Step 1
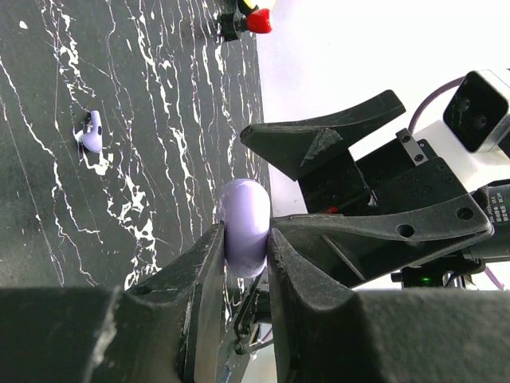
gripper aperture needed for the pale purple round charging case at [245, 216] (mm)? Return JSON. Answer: {"result_mm": 20}
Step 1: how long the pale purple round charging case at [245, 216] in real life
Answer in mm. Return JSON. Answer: {"result_mm": 47}
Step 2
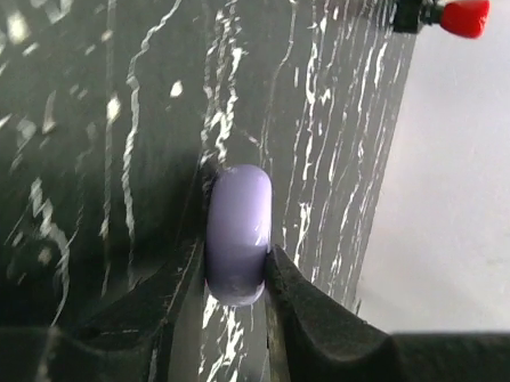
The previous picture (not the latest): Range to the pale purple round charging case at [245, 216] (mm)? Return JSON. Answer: {"result_mm": 138}
